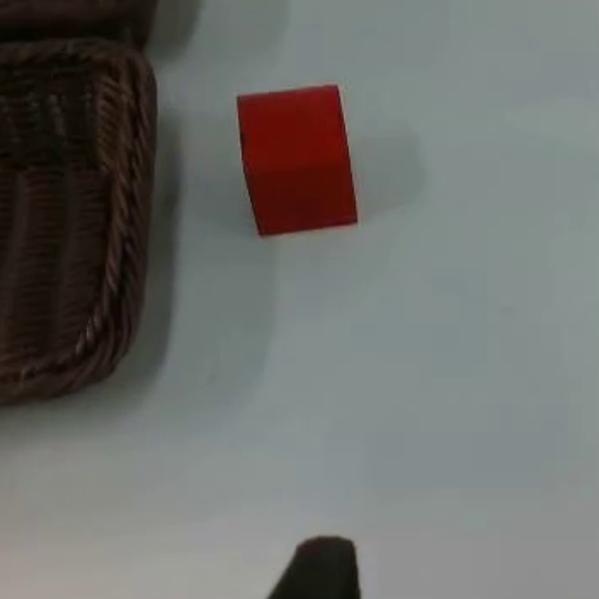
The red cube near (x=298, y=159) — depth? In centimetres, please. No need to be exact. About 47 cm
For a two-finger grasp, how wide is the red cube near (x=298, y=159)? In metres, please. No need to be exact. About 0.05 m
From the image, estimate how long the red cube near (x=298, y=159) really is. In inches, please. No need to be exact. About 3 in
